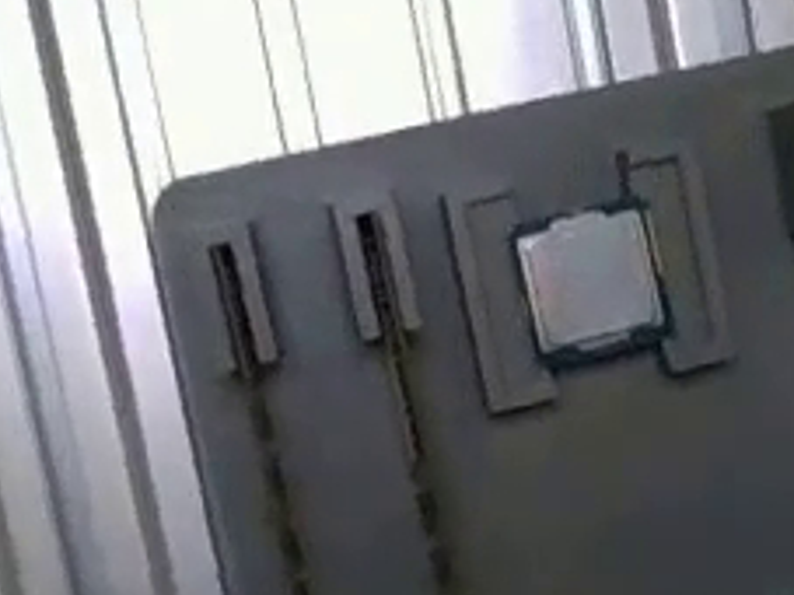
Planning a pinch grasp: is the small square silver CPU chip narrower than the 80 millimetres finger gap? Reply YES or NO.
YES
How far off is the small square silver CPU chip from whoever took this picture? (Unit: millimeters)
Approximately 345 millimetres
